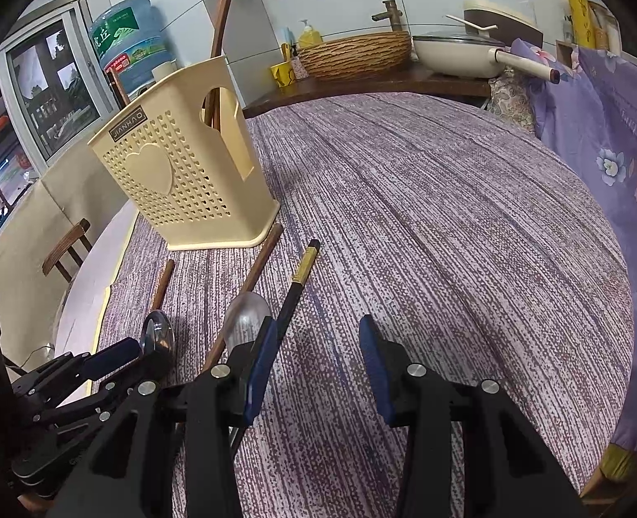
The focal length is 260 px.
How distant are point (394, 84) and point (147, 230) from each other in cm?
65.0

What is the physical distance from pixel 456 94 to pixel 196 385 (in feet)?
2.452

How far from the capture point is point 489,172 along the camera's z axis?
204mm

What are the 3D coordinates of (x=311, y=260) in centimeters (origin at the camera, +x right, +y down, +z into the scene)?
(-0.5, 0.1, 18.2)

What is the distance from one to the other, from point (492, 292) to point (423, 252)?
56 millimetres

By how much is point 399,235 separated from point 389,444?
0.457 feet

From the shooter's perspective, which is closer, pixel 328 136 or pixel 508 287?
pixel 508 287

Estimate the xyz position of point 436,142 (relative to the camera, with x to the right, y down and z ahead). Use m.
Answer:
(0.142, -0.138, 0.259)

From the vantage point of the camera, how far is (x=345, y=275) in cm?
17.1

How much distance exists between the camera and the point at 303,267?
178mm

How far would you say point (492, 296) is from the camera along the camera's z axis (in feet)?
0.425

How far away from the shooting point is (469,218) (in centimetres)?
17.3

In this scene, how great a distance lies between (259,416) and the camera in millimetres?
120

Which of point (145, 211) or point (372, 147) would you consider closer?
point (145, 211)

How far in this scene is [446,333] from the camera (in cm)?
12.5

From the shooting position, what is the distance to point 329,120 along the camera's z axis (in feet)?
1.284

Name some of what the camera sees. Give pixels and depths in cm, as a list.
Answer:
- table (441, 221): 17.9 cm

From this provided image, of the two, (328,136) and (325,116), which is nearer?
(328,136)
